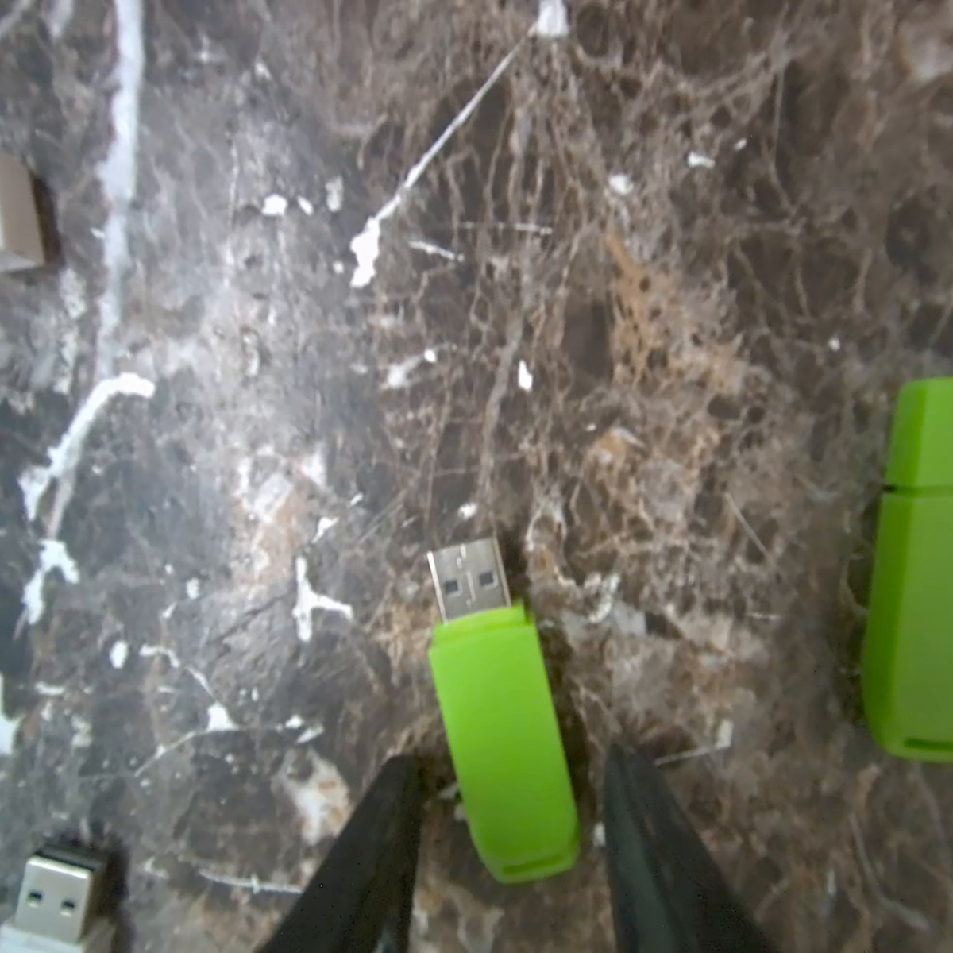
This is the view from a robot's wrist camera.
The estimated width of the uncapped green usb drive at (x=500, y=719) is 2 centimeters.
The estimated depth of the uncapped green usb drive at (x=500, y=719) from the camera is 9 centimeters.
